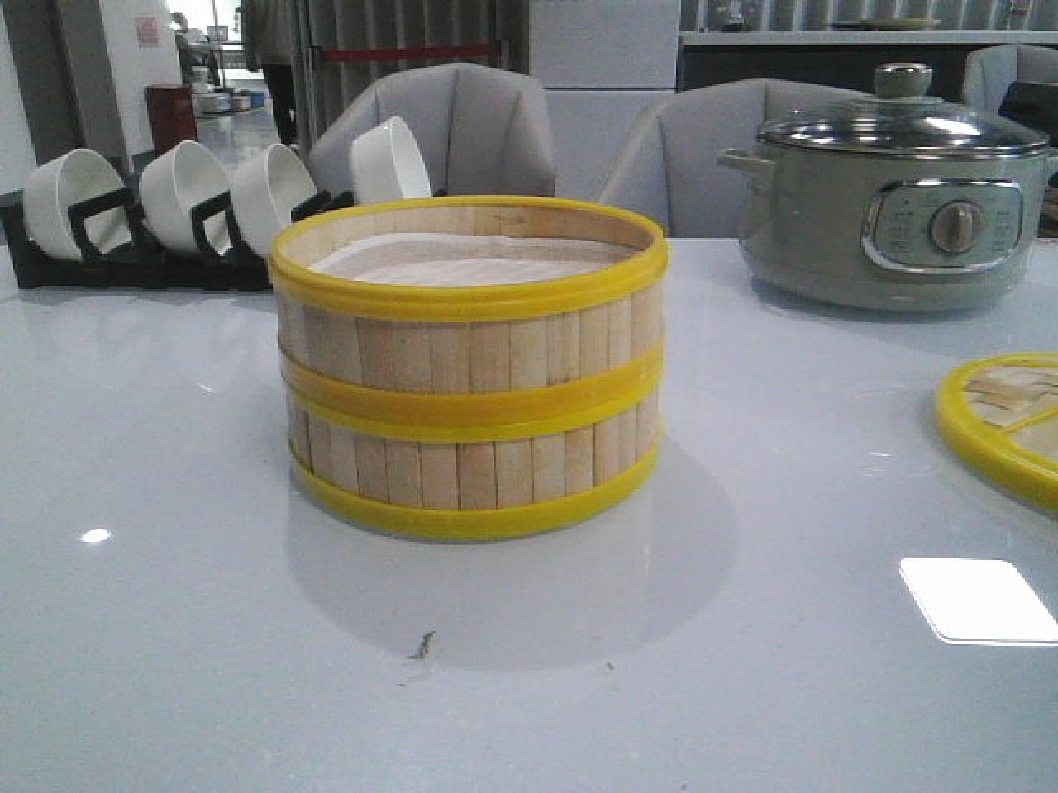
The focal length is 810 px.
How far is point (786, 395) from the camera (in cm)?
56.2
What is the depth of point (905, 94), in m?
0.698
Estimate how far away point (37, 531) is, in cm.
41.6
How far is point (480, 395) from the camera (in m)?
0.375
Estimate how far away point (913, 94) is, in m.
0.697
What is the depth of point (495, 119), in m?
1.529
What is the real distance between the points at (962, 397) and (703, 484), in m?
0.184
